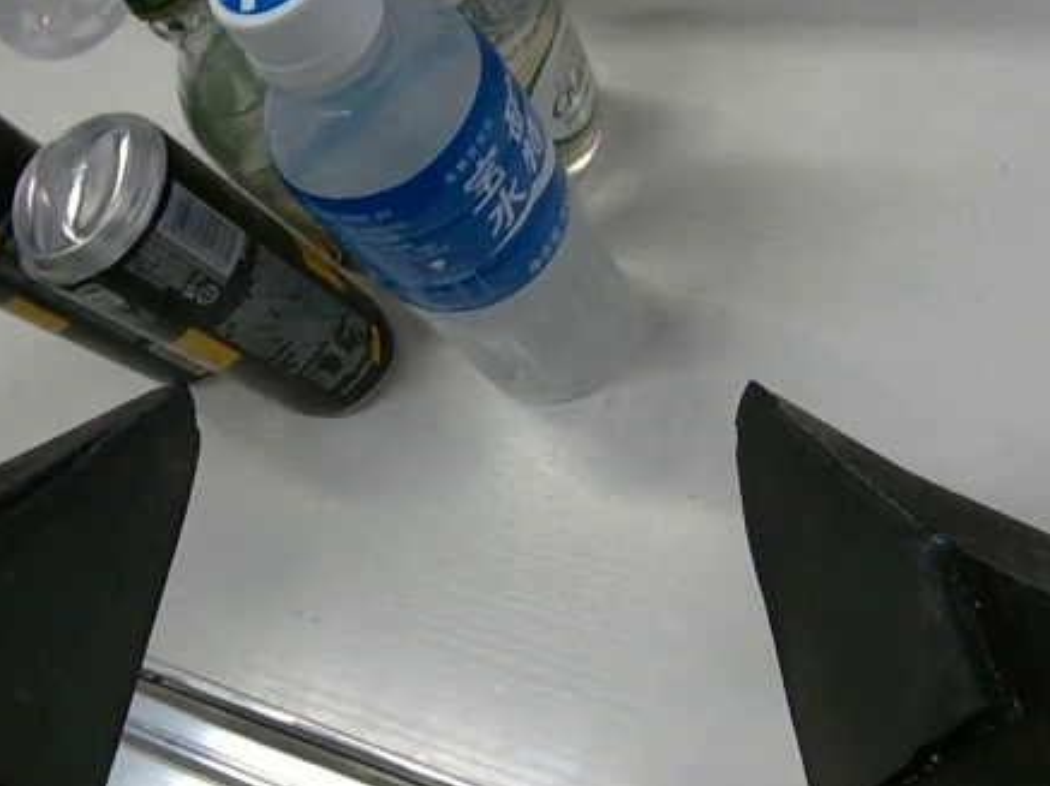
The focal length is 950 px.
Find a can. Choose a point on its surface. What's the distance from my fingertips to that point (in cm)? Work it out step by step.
Where the fingertips would meet: at (460, 414), depth ~ 14.9 cm
Can: at (126, 219), depth ~ 25.9 cm
Ahead = object depth - fingertip depth = 25.9 - 14.9 = 11.0 cm
Right of the fingertips ~ -9.6 cm
Down from the fingertips ~ -4.0 cm
Straight-line distance = sqrt(ahead**2 + right**2 + down**2) = sqrt(11.0**2 + (-9.6)**2 + (-4.0)**2) = 15.1 cm
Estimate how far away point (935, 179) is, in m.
0.335
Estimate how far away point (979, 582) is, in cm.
7.5
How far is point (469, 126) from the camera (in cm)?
21.3
